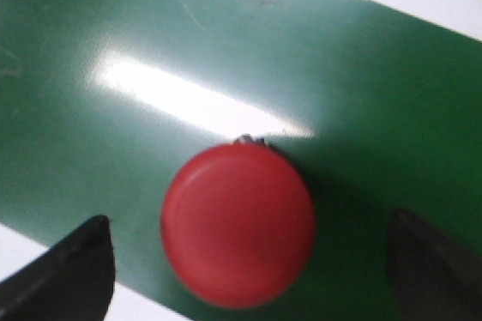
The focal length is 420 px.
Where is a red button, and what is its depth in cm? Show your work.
Pixel: (237, 221)
Edges: (224, 145), (251, 305)
Span in pixels = √((251 − 224)² + (305 − 145)²) = 162 px
True span ≈ 4.4 cm
Depth = focal length × true span ÷ span in pixels = 420 × 4.4 ÷ 162 = 11.4 cm
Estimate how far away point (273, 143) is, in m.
0.179
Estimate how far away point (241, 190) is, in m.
0.116
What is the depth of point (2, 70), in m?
0.193
